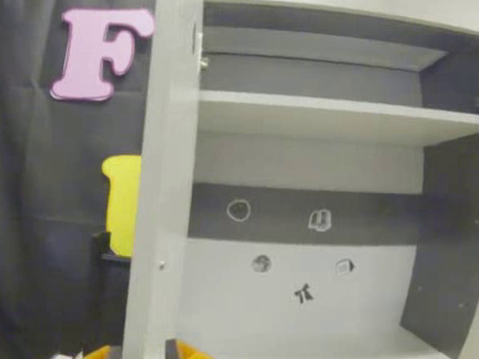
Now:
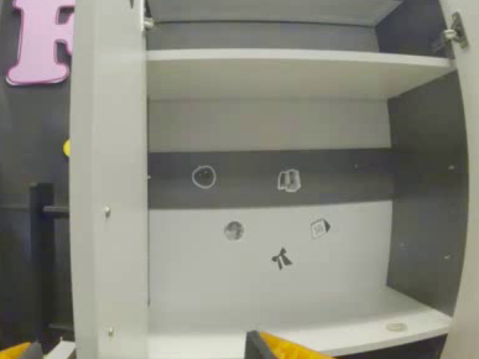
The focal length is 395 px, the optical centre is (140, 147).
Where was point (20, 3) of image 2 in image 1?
[69, 16]
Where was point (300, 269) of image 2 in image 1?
[319, 304]
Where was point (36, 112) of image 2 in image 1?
[78, 128]
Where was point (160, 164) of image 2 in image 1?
[199, 194]
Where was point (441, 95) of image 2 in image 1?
[477, 150]
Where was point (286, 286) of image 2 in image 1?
[304, 320]
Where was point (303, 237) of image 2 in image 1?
[327, 274]
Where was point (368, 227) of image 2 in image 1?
[390, 270]
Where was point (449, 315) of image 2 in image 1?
out of view
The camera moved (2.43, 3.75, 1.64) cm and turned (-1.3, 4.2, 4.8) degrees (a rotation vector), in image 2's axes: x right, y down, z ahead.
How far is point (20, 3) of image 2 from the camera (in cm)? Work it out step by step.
Same point in image 1: (69, 16)
Lens distortion: too large to triangulate
Depth ≈ 99.4 cm
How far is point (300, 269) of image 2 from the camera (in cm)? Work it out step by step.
Same point in image 1: (319, 304)
Lens distortion: too large to triangulate
Depth ≈ 52.9 cm
